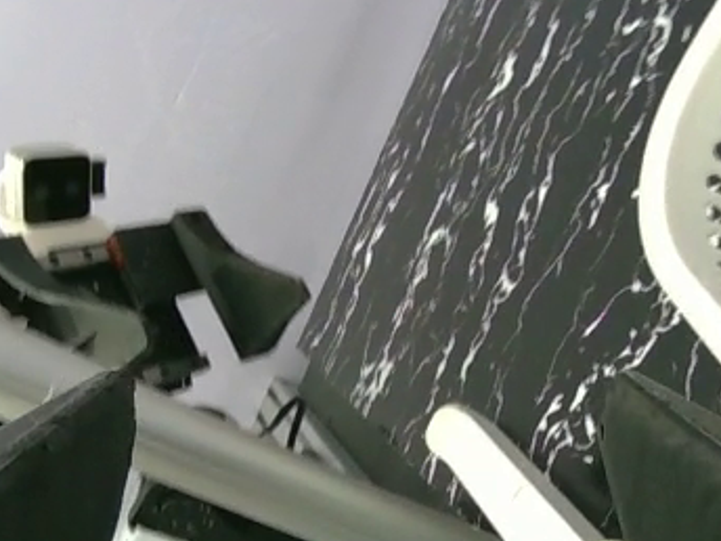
The spot at (78, 95) sits 82 cm from the camera.
The Euclidean distance from the spot at (562, 428) to the spot at (185, 535) measures 27 cm.
The range from the camera to the spot at (525, 487) is 38 cm.
The scene depth at the spot at (562, 428) is 40 cm.
For the spot at (185, 535) versus the spot at (233, 290), the deeper object is the spot at (185, 535).
